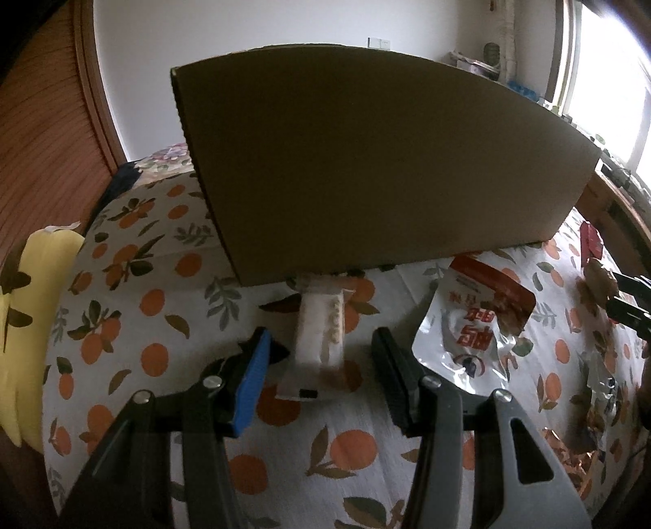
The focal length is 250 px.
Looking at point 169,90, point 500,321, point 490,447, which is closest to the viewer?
point 490,447

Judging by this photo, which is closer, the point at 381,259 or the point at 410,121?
the point at 410,121

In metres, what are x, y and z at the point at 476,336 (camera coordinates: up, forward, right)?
(-0.034, 0.109, 0.080)

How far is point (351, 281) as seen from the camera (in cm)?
14.7

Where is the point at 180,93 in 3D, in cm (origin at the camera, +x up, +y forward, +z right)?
(5.6, 5.5, -4.5)

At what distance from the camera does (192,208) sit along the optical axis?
0.643 ft

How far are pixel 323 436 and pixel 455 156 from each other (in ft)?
0.460

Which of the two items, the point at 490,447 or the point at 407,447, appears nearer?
the point at 490,447

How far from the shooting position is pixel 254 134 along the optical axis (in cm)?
7.4

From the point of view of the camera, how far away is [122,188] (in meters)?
0.567

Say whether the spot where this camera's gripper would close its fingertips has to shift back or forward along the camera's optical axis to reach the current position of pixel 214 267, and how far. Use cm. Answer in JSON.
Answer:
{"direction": "forward", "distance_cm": 2.5}

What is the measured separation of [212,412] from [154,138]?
6.599ft

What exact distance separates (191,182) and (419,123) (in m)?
0.230

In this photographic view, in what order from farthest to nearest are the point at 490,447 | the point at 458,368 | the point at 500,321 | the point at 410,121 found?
the point at 500,321 > the point at 458,368 > the point at 410,121 > the point at 490,447

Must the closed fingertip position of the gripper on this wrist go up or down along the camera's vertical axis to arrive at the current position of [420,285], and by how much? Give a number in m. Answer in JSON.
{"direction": "up", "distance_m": 0.026}

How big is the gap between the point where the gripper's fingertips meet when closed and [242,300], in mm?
51

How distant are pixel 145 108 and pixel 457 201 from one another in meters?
1.968

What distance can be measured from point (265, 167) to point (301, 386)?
9.4cm

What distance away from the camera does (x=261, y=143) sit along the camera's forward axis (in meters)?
0.077

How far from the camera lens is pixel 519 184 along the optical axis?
0.366 ft

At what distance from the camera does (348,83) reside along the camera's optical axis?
0.064m

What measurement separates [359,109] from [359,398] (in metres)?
0.122

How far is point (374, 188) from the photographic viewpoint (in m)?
0.103

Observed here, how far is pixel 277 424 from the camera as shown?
99mm

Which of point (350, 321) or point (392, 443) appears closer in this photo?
point (392, 443)

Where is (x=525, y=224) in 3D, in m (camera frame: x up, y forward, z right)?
(0.037, 0.150, 0.163)

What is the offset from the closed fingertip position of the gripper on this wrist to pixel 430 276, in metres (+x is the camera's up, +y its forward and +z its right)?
(0.031, 0.024, 0.071)
